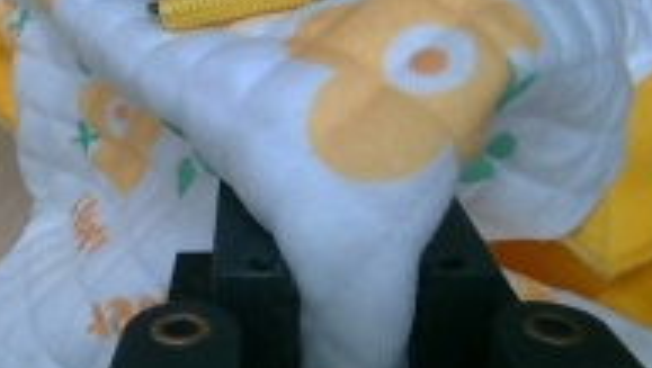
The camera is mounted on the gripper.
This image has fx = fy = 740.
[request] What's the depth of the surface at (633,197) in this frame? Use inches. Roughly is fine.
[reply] About 6 in.
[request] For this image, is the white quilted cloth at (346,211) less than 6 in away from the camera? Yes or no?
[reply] Yes.
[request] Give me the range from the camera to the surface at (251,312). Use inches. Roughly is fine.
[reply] About 3 in.
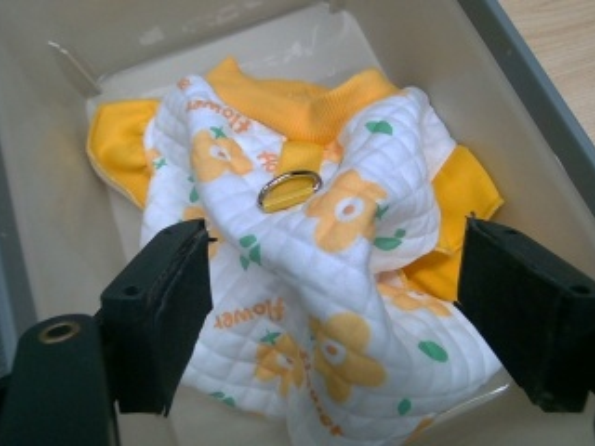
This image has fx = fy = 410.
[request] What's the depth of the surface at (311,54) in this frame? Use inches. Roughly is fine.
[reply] About 10 in.
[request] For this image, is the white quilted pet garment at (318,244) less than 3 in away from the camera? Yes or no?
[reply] No.
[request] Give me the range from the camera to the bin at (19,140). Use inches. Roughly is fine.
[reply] About 6 in.
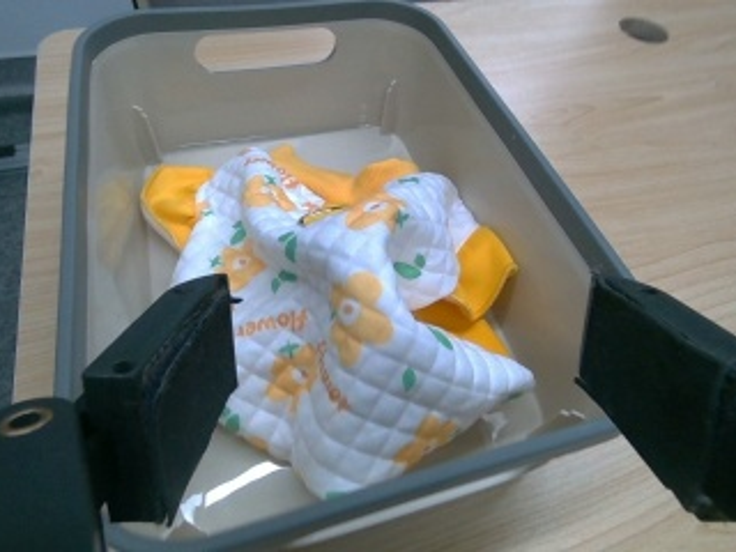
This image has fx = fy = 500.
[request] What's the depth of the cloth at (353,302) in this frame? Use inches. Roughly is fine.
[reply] About 7 in.
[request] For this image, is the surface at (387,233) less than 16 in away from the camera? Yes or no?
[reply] Yes.
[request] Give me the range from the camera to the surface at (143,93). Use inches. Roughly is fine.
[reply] About 11 in.
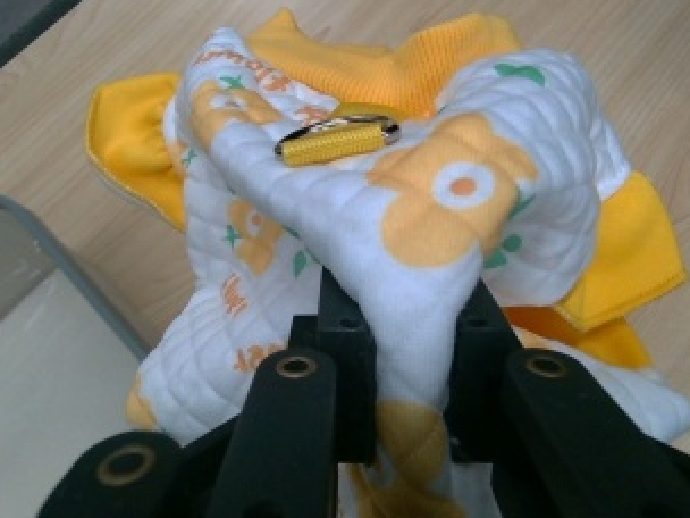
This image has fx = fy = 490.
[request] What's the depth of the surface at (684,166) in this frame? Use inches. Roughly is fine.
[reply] About 13 in.
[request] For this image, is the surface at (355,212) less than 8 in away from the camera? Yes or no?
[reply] Yes.
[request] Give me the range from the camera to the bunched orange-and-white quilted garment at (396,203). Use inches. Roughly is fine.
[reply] About 3 in.
